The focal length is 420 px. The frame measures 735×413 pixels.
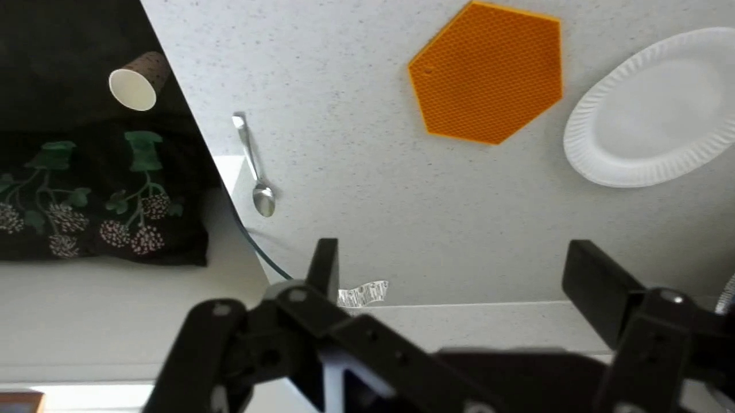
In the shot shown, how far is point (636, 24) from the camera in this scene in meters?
0.45

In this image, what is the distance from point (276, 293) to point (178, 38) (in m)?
0.45

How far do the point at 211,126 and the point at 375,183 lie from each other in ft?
0.78

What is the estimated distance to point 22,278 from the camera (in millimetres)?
977

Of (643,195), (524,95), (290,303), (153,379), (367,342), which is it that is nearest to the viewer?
(367,342)

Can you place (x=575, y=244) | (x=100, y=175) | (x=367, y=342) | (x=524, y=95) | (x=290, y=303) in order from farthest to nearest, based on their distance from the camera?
(x=100, y=175)
(x=524, y=95)
(x=575, y=244)
(x=290, y=303)
(x=367, y=342)

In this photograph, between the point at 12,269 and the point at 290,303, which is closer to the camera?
the point at 290,303

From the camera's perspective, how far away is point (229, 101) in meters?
0.52

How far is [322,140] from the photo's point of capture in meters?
0.56

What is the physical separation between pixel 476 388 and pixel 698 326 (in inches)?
2.86

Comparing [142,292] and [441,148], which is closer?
[441,148]

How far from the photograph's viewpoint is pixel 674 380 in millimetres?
79

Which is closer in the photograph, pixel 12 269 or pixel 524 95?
pixel 524 95

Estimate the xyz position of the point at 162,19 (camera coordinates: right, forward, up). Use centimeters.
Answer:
(-22.5, 45.5, 20.4)

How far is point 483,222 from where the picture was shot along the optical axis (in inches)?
26.66

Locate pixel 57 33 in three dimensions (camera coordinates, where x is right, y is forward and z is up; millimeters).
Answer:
(-634, 852, 354)

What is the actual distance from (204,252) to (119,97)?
0.38 meters

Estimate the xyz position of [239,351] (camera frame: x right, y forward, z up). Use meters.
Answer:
(-0.032, 0.102, -0.035)

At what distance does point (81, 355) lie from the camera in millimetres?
852

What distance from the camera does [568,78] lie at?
49.4 centimetres

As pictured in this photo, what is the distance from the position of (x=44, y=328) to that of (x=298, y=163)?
2.405ft

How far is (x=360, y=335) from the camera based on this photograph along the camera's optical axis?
92 mm

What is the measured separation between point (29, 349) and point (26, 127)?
0.52 m
